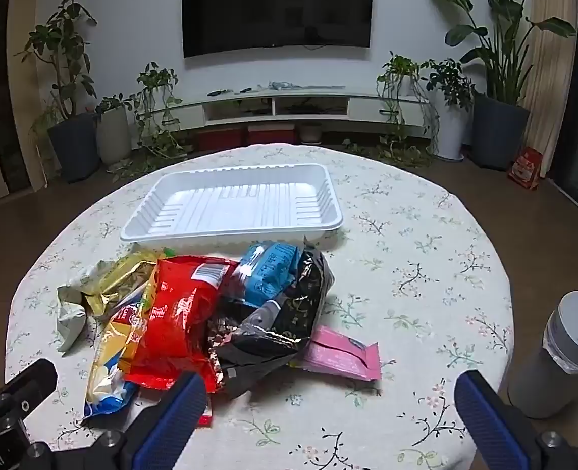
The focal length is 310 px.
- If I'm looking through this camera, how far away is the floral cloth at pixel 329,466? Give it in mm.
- 144 mm
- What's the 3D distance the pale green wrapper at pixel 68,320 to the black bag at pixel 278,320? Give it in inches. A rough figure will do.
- 9 in
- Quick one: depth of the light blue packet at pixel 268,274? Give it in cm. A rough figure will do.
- 25 cm
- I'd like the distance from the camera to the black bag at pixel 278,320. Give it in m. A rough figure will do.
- 0.20 m
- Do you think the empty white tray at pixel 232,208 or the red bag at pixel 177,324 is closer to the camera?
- the red bag
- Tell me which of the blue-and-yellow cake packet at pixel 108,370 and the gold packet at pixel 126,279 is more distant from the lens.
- the gold packet
